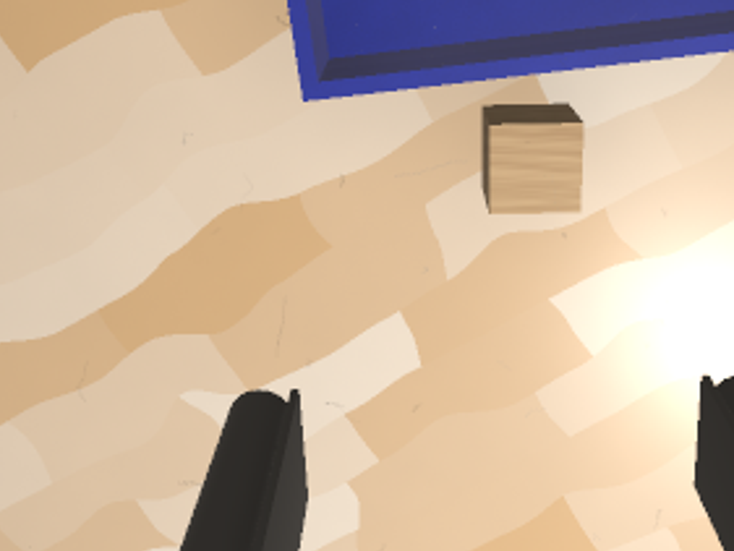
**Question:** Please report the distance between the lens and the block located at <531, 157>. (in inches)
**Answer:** ~10.9 inches

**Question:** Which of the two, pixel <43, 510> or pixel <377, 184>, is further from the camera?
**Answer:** pixel <43, 510>

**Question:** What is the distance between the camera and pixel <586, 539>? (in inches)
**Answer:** ~14.2 inches

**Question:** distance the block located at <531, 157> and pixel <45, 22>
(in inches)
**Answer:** ~6.2 inches

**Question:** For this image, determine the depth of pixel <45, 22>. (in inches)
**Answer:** ~11.7 inches

